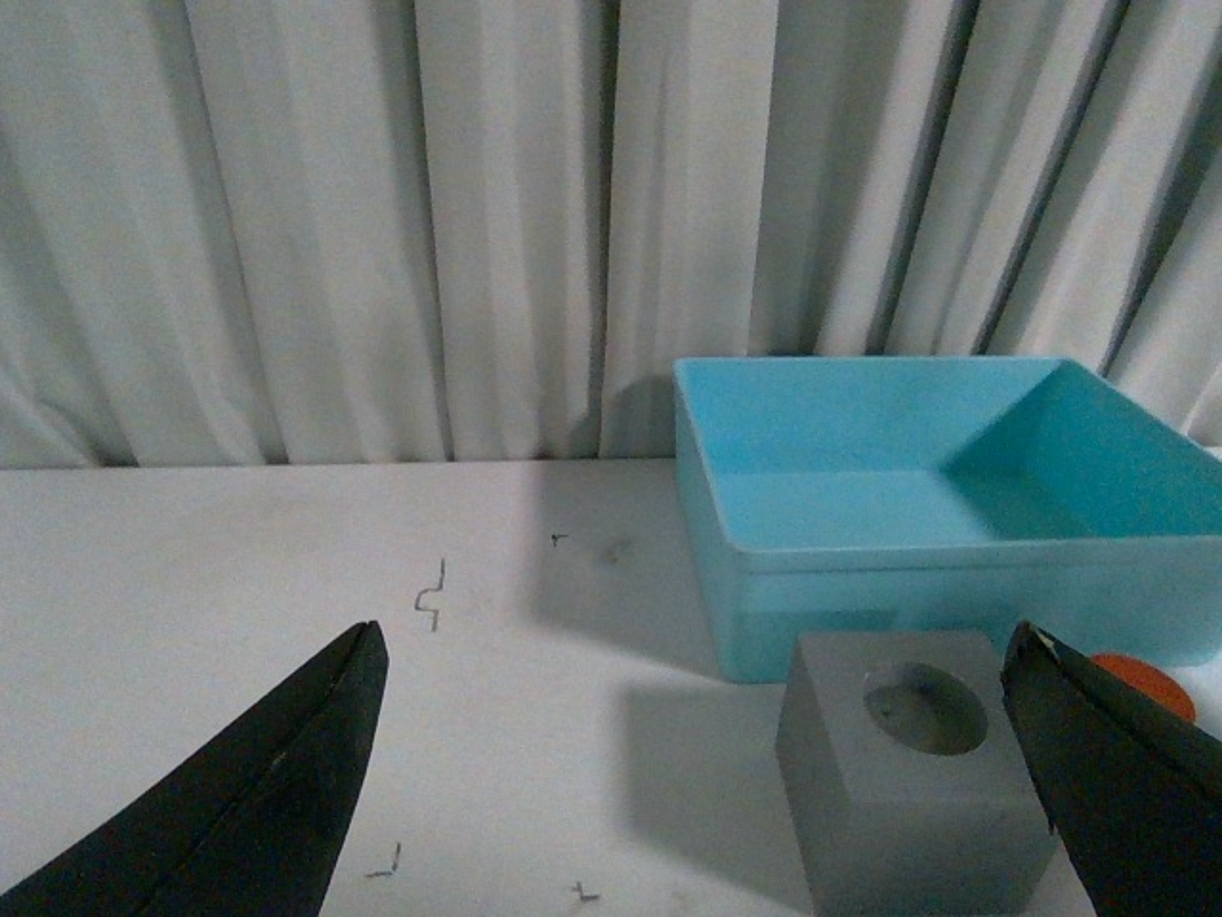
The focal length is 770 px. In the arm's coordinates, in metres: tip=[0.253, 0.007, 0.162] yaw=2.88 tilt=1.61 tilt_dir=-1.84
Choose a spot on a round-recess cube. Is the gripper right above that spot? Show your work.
Round-recess cube: at (919, 795)
Spot straight below the gripper: below the image
Error right in the image ≈ 0.110 m
Error up in the image ≈ 0.108 m
Image right, in the arm's axes = (cos(yaw), sin(yaw)) = (cos(2.88), sin(2.88)) = (-0.966, 0.259)
Image up, in the arm's axes = (-sin(yaw), cos(yaw)) = (-0.259, -0.966)
Move = error right · image right + error up · image up = 0.110 · (-0.966, 0.259) + 0.108 · (-0.259, -0.966) = (-0.134, -0.076) m
Target = tip + move = (0.253, 0.007) + (-0.134, -0.076) = (0.119, -0.069) m
Length of the move = √((-0.134)² + (-0.076)²) = 0.154 m
Lined up (within 0.02 m)? 0.154 ≥ 0.02, so no
